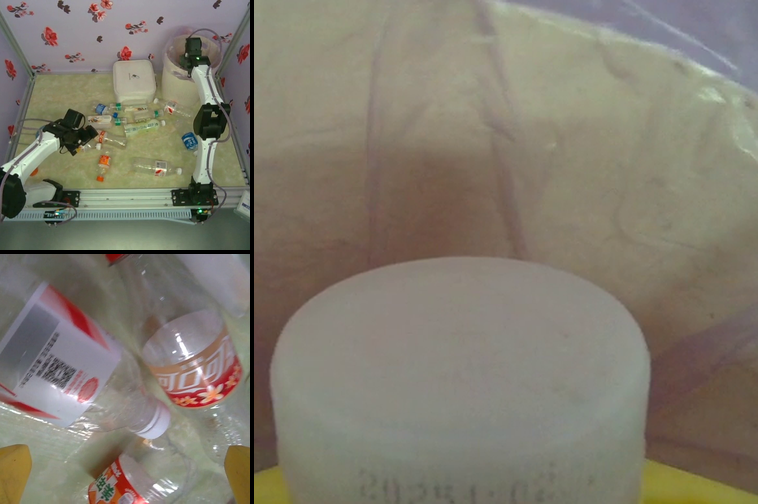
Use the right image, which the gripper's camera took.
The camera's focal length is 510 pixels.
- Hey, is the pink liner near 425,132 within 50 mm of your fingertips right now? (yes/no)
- no
